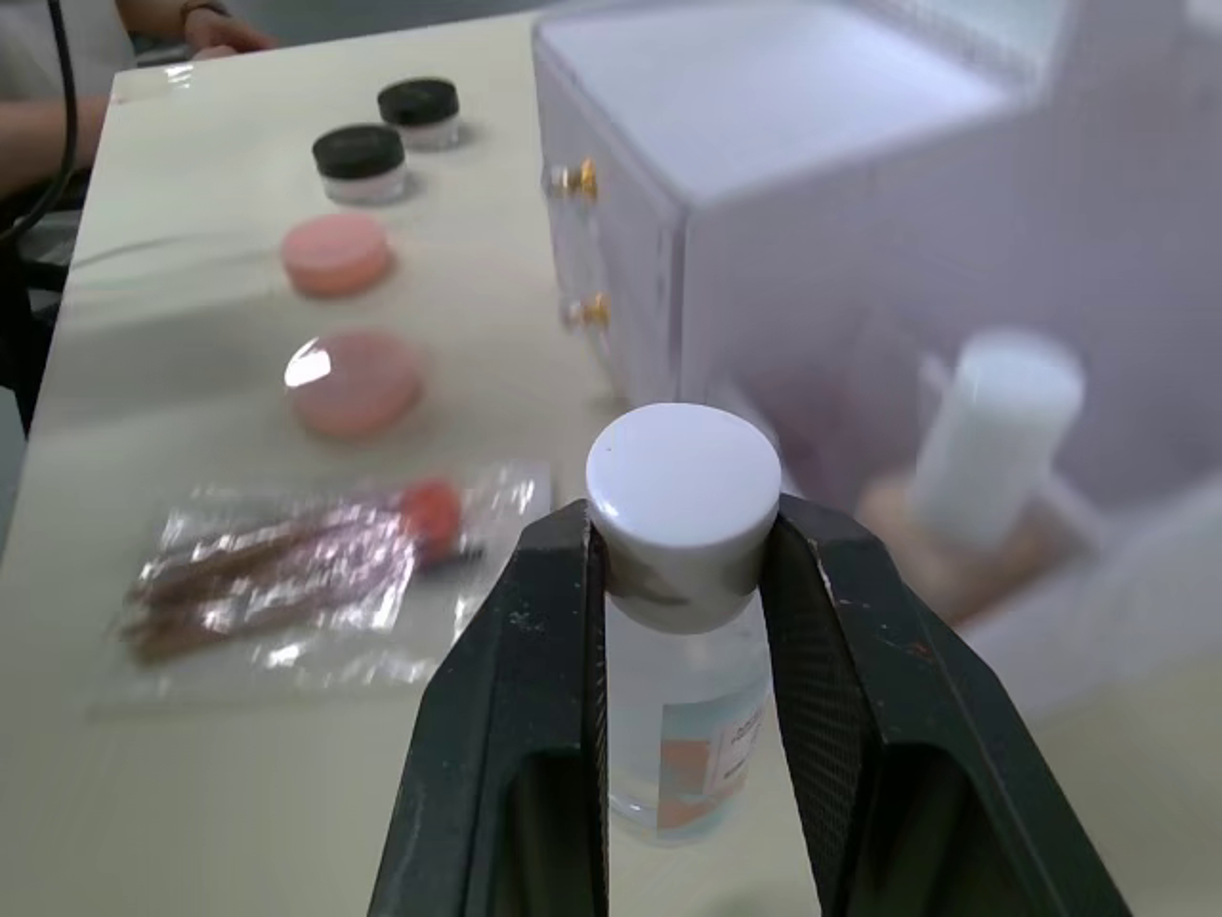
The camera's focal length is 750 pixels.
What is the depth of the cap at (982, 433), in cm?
14.3
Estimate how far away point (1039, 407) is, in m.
0.143
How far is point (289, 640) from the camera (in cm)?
25.3
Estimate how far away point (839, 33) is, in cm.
27.6
